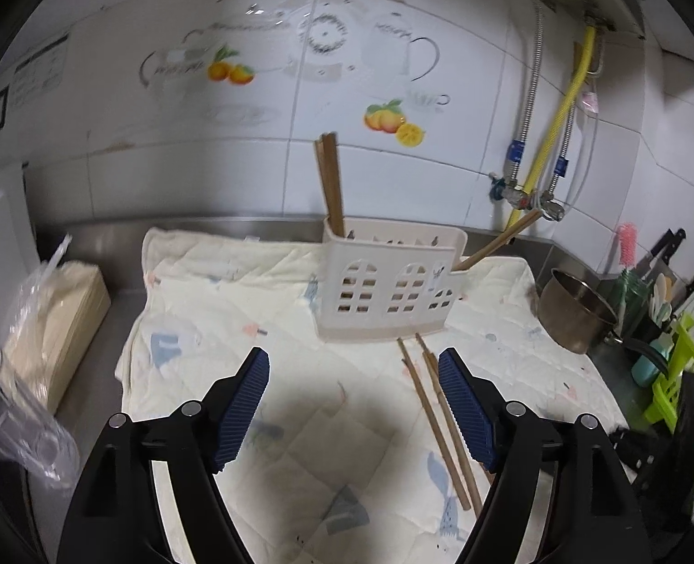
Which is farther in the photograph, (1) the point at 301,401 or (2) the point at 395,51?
(2) the point at 395,51

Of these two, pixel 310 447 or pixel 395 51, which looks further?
pixel 395 51

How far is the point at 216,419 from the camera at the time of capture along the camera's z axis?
0.226 ft

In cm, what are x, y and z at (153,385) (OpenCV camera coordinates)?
(-20.9, 11.2, 23.2)

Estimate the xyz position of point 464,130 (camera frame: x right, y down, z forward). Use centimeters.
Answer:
(19.3, -25.2, 38.7)

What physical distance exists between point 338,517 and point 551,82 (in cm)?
76.0

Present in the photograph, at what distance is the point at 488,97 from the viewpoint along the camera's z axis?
356 millimetres

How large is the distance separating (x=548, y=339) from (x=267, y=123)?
58.3 cm

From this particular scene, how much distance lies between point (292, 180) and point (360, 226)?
0.128 m

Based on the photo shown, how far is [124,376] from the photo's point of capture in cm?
21.9

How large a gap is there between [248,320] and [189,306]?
0.290 ft

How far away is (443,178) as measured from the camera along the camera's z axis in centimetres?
43.0

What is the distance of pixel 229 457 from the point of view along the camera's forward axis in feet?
0.219

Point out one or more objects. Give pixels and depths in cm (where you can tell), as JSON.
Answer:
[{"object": "pale quilted cloth", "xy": [306, 417], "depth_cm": 25.5}, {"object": "cream plastic utensil holder", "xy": [387, 285], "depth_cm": 31.8}, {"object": "steel pot", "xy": [578, 313], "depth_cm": 35.7}, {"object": "green rack", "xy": [678, 372]}]

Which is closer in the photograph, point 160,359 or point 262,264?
point 160,359

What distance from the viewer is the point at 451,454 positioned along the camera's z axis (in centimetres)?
23.0

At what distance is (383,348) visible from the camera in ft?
1.165

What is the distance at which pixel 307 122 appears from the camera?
1.095 feet
